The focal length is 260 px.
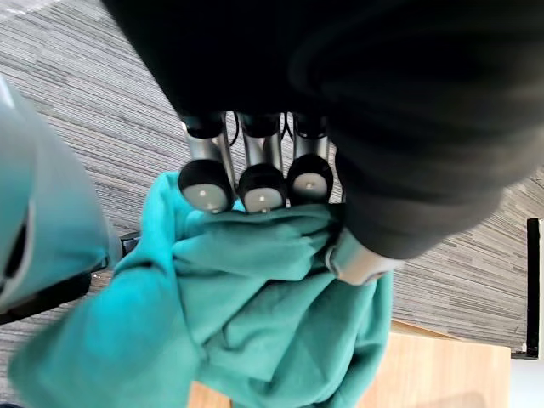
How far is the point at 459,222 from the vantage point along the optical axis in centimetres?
7.3

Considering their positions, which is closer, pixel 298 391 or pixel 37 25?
pixel 298 391

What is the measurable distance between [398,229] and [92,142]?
2.873 feet

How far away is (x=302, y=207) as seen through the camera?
0.365 feet

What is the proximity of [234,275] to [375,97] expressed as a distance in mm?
85

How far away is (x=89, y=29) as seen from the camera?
0.74m

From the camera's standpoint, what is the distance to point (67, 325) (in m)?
0.10

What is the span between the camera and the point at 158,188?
13.8 centimetres

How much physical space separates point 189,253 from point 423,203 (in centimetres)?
9.1

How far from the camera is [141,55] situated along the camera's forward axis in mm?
65

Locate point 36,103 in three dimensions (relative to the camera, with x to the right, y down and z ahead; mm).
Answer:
(-640, -286, 673)

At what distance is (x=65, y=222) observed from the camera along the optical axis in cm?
11.2

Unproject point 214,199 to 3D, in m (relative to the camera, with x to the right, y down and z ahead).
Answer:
(-0.026, -0.005, 0.105)

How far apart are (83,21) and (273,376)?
1.04 meters

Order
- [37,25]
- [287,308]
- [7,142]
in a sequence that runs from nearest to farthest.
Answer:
[7,142] < [287,308] < [37,25]

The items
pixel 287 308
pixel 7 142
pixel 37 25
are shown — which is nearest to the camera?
pixel 7 142

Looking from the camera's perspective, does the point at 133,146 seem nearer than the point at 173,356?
No

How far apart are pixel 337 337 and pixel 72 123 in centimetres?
88.6

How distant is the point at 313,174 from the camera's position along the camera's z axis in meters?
0.11

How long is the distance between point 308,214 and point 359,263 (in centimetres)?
2.8

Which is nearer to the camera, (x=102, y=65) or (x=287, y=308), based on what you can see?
(x=287, y=308)

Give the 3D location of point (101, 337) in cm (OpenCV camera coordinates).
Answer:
(-6.7, 4.7, 9.7)

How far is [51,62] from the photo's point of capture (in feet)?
2.27
